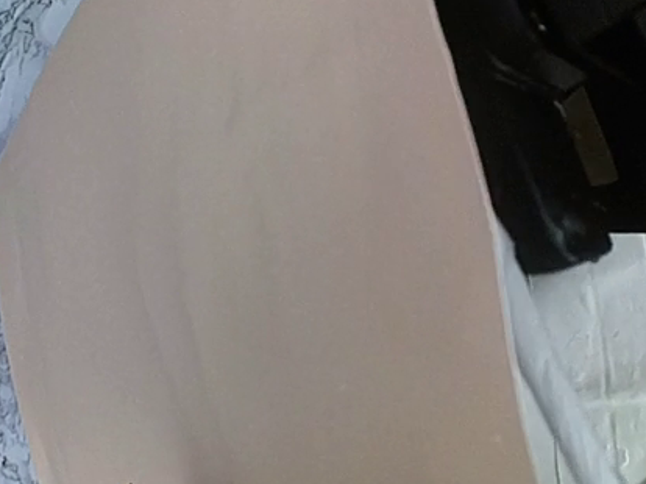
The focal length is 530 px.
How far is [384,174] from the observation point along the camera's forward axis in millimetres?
61

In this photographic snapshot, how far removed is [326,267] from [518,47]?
3.8cm

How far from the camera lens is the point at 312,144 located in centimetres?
7.0

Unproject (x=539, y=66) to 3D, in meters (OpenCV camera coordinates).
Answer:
(0.023, -0.019, 0.051)

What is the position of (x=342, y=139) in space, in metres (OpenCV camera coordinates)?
(0.002, -0.013, 0.066)

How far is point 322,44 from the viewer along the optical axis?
6.7 cm

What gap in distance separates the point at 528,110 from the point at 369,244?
2.5 centimetres

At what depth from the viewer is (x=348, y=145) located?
0.213ft

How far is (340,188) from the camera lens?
0.07 meters

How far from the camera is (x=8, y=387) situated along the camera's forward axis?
290 millimetres

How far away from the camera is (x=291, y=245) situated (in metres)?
0.08

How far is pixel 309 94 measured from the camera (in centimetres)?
7.0

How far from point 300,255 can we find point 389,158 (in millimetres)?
22

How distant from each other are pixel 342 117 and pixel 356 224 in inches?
0.53

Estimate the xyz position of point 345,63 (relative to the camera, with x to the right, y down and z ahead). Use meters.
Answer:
(0.003, -0.022, 0.064)

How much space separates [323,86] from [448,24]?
0.77 inches

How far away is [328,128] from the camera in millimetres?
68
